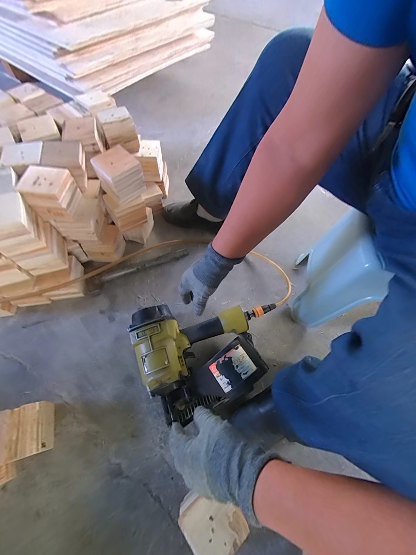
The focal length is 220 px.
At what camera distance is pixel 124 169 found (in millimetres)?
557

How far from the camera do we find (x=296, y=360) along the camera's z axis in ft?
2.024

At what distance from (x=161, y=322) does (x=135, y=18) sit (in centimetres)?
140.0

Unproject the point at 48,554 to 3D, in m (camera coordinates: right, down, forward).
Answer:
(-0.315, 0.548, 0.435)

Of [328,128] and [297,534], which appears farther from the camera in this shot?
[328,128]

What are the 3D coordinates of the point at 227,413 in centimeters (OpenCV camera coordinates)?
(4.8, 32.8, 53.2)

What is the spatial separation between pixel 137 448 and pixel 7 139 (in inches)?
34.58

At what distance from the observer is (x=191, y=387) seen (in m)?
0.521

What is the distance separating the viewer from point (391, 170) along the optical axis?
1.061ft

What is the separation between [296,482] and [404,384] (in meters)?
0.167

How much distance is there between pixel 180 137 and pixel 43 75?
61.4cm

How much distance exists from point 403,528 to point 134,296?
656 millimetres

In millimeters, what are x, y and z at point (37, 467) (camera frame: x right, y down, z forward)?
(-377, 421, 487)

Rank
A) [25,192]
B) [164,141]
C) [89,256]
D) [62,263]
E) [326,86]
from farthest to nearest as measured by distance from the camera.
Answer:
1. [164,141]
2. [89,256]
3. [62,263]
4. [25,192]
5. [326,86]

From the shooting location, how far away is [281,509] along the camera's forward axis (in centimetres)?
22.7

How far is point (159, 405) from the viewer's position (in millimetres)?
552

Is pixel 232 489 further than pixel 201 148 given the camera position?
No

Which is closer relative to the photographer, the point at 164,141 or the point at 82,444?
the point at 82,444

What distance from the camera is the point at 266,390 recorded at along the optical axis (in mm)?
527

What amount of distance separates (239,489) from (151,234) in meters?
0.713

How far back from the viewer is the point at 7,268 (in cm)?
53.5

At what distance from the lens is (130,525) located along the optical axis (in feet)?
1.500

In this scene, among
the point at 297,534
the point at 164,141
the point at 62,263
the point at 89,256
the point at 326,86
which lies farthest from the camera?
the point at 164,141
